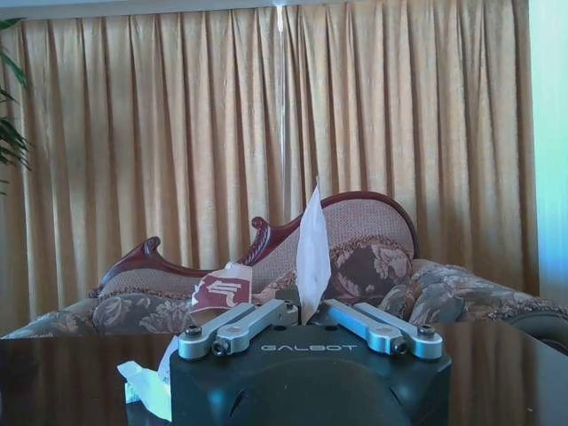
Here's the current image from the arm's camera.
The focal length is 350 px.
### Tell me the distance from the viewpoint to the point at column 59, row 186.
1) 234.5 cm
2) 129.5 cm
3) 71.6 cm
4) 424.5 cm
1

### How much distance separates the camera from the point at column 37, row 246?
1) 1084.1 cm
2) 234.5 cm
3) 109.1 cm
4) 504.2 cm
2

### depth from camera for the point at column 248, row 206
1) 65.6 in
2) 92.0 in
2

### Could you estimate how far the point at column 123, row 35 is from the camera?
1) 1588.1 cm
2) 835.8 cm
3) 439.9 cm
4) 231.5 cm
4

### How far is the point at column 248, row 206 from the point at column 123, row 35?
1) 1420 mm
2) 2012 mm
1

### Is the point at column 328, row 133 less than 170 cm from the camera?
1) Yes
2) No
2

